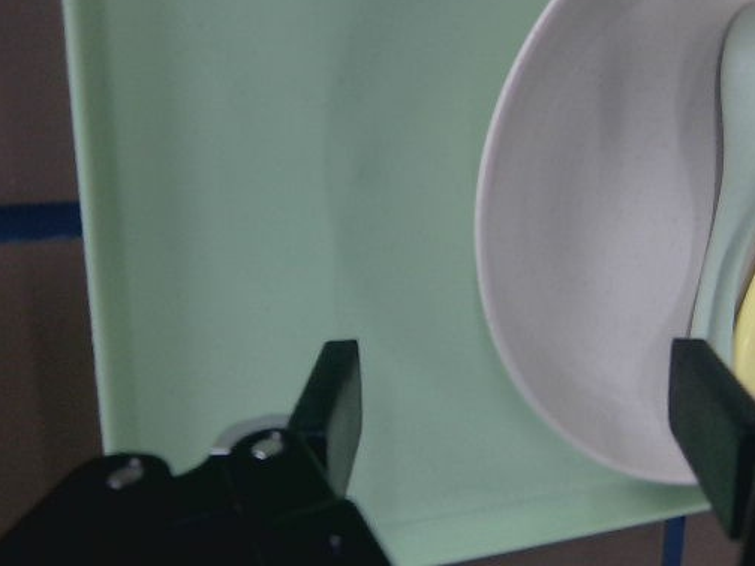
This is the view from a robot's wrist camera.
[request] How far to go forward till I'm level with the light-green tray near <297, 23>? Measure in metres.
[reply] 0.044 metres
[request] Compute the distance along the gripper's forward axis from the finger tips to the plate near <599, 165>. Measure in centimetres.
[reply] 7.8 centimetres
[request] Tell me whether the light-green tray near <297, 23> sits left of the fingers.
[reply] Yes
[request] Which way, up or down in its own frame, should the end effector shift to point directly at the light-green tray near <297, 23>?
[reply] Up
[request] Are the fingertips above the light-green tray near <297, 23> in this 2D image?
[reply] No
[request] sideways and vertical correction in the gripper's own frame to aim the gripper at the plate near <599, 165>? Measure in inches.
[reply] Right by 1.2 inches; up by 1.4 inches
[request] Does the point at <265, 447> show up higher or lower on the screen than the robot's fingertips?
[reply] Lower
